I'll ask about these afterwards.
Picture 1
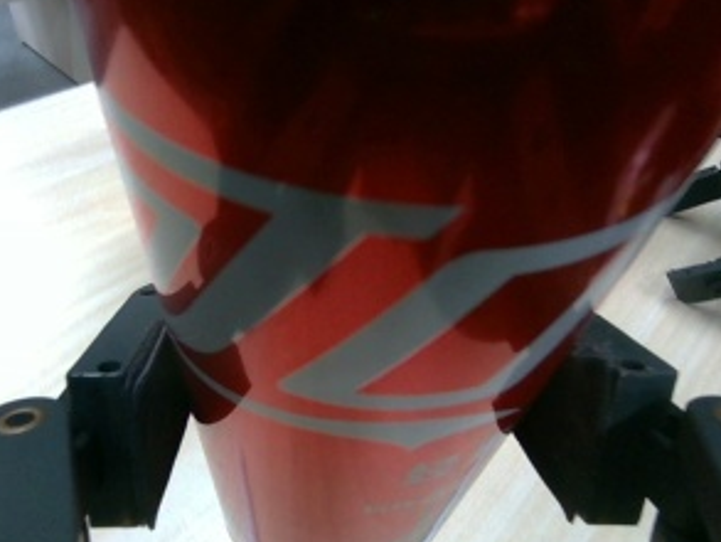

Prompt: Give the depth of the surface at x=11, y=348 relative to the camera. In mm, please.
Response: 254 millimetres

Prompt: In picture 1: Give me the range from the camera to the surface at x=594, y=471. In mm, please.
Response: 76 millimetres

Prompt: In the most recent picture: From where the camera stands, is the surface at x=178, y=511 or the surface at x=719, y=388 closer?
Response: The surface at x=178, y=511

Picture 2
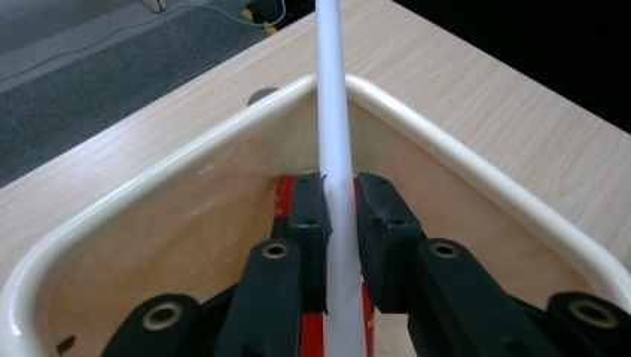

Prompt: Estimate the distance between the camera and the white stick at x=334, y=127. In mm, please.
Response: 111 millimetres

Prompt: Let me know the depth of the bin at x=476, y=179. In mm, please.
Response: 130 millimetres

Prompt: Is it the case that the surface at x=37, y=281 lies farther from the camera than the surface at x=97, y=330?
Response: Nope

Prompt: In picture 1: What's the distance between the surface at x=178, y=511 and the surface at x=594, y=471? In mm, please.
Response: 192 millimetres

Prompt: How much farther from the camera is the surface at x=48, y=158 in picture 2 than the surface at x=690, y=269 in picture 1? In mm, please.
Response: 686 millimetres

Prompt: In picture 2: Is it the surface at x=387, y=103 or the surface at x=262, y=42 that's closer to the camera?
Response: The surface at x=387, y=103

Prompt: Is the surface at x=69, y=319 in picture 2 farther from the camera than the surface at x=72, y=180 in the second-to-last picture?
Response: Nope

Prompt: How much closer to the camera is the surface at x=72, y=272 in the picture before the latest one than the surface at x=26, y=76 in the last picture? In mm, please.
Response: 883 millimetres

